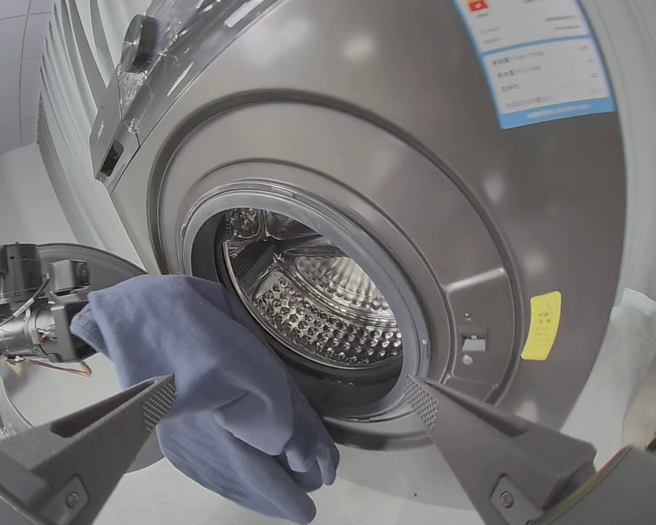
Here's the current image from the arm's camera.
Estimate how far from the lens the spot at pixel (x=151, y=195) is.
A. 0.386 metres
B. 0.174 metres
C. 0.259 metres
C.
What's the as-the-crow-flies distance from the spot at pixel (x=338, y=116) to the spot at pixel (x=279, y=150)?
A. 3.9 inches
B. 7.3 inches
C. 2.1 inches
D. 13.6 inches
C.
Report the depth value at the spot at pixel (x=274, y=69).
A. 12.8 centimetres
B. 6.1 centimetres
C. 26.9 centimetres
A.
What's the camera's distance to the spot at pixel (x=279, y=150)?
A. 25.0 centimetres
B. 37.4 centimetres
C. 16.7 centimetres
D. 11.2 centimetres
C.
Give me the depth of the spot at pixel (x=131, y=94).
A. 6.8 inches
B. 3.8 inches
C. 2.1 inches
A.
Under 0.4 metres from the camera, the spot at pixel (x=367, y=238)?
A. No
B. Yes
B.
